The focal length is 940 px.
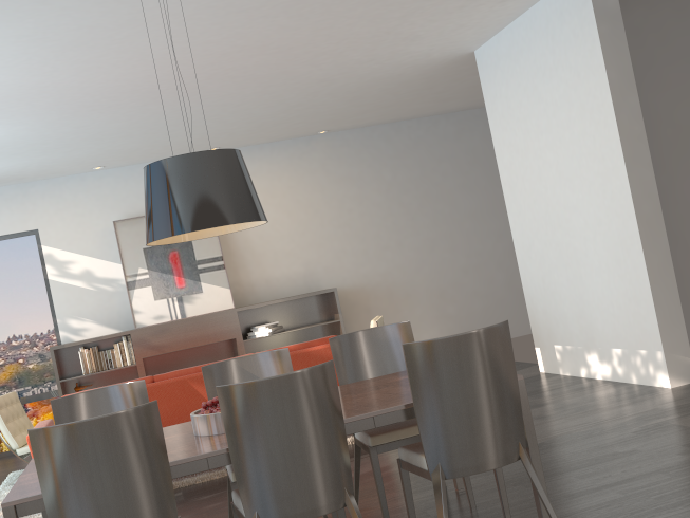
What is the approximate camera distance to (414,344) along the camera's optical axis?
3.76m

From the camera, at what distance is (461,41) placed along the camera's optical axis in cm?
848

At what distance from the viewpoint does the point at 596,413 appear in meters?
6.42

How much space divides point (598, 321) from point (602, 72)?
2050 mm

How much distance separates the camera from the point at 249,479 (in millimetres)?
3611

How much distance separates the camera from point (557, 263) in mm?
8157

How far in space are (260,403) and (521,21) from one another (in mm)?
5407

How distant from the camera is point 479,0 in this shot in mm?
7196

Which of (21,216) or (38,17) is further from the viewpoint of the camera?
(21,216)

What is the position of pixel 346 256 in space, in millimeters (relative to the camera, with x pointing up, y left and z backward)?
(33, -16, -12180)

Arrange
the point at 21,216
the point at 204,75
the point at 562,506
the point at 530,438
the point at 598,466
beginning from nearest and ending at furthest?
1. the point at 530,438
2. the point at 562,506
3. the point at 598,466
4. the point at 204,75
5. the point at 21,216

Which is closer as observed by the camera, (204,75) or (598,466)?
(598,466)

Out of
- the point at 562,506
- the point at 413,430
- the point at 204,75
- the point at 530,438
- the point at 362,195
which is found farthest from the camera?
the point at 362,195

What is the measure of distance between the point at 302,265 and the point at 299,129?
1.76 m

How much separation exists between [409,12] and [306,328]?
16.6ft

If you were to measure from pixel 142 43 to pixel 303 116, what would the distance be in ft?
13.8

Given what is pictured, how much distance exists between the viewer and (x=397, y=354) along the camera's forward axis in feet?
17.2

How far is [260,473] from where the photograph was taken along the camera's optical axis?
3592 millimetres

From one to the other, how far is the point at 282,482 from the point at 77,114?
221 inches

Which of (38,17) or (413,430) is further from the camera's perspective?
(38,17)

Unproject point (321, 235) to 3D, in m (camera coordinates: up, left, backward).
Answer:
(0.31, 0.30, -12.13)

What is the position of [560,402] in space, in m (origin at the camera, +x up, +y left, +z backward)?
(-1.10, -1.66, -7.14)

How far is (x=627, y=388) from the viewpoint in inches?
281
